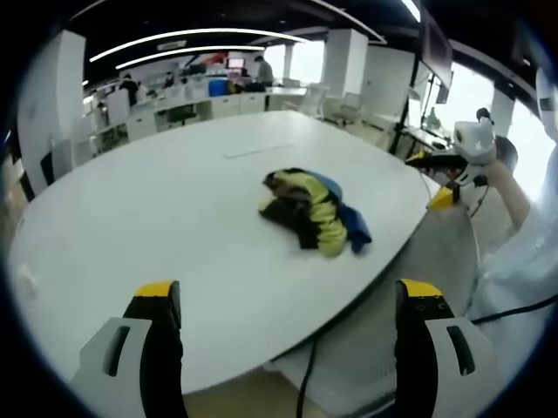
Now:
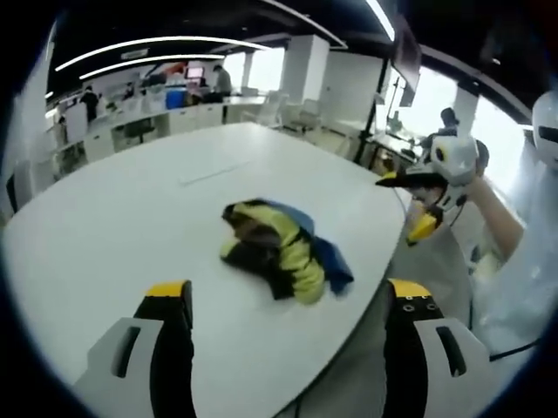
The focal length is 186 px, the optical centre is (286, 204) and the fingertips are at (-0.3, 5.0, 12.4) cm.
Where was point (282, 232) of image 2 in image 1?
[314, 193]
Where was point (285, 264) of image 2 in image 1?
[313, 217]
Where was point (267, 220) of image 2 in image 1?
[301, 183]
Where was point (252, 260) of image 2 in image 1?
[285, 213]
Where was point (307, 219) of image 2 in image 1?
[336, 186]
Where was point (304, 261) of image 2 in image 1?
[330, 217]
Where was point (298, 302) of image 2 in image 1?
[321, 253]
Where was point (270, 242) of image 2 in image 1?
[302, 197]
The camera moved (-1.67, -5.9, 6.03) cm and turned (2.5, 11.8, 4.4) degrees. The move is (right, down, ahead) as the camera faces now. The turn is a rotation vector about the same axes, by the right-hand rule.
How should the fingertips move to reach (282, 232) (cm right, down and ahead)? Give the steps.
Match in image 1: (314, 193)
Lens distortion: small
Without the rotation = (314, 193) rotated by (-2.5, -11.8, -4.4) degrees = (275, 201)
Disparity in y = 201 - 232 = -31 px
Pixels from centre = 201 - 204 = -3 px
Depth = (focal length * move down - pixels from centre * move ahead) / disparity = (186 * (-5.9) - (-3) * 6.03) / (-31) = (-1097.4 - (-18.09)) / (-31) = -1079.31 / (-31) = 34.8 cm
Right of the camera = (x - centre x) * depth / focal length = (282 - 286) * 34.8 / 186 = -0.7 cm
Down from the camera = (y - centre y) * depth / focal length = (232 - 204) * 34.8 / 186 = 5.2 cm
From the fingertips = (right, down, depth) - fingertips = (-0.7, 5.2, 34.8) - (-0.3, 5.0, 12.4) = (-0.4, 0.2, 22.4) cm
Would closing now pinch that exact spot? no
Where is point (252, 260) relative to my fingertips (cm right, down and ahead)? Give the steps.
Match in image 1: (285, 213)
Lens distortion: too large to triangulate
Depth ~ 30.4 cm
Right of the camera ~ -5.8 cm
Down from the camera ~ 9.6 cm
From the fingertips = (right, down, depth) - fingertips = (-5.8, 9.6, 30.4) - (-0.3, 5.0, 12.4) = (-5.5, 4.6, 18.0) cm
Would closing now pinch that exact spot? no
